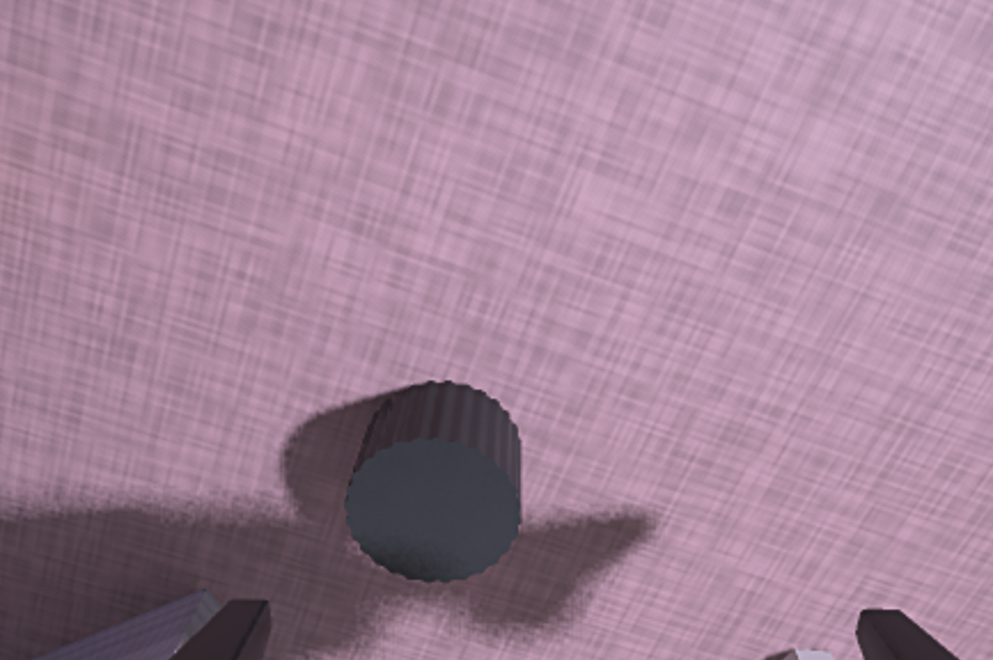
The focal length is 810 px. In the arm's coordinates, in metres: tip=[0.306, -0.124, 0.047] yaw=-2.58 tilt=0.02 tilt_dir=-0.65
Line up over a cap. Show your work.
Cap: pixel (436, 484)
Where the gripper would land: (555, 471)
Offset right in the picture ≈ -0.025 m
Offset up in the picture ≈ 0.012 m
Picture right, in the arm's axes = (cos(yaw), sin(yaw)) = (cos(-2.58), sin(-2.58)) = (-0.846, -0.533)
Picture up, in the arm's axes = (-sin(yaw), cos(yaw)) = (0.533, -0.846)
Move = offset right * picture right + offset up * picture up = -0.025 * (-0.846, -0.533) + 0.012 * (0.533, -0.846) = (0.028, 0.003) m
New position = tip + move = (0.306, -0.124) + (0.028, 0.003) = (0.334, -0.121) m
Length of the move = sqrt(0.028^2 + 0.003^2) = 0.028 m
Lined up already (within 0.02 m)? 0.028 >= 0.02, so no
